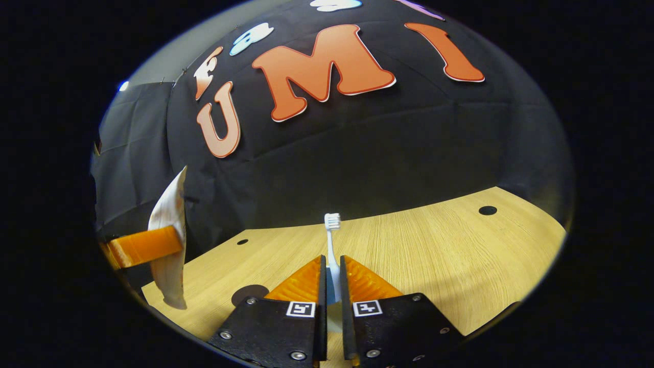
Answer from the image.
Query: Which is nearer to us in this shot, the spot at (397, 141) or the spot at (238, 244)?
Result: The spot at (397, 141).
Query: What depth would a depth sensor at the camera report for the spot at (202, 186)?
Result: 62.7cm.
Query: Check whether the spot at (434, 206) lies at a greater depth than the spot at (233, 281). Answer yes or no.
Result: Yes.
Query: At what distance from the camera does the spot at (300, 278) appear?
Result: 10.0cm.
Query: Estimate the true distance between the spot at (300, 278) and the spot at (238, 244).
Result: 60.1cm.
Query: Estimate depth: the spot at (359, 98).
Result: 33.6cm.
Query: So how far is the spot at (202, 186) from the spot at (434, 206)?
Result: 94.7cm.
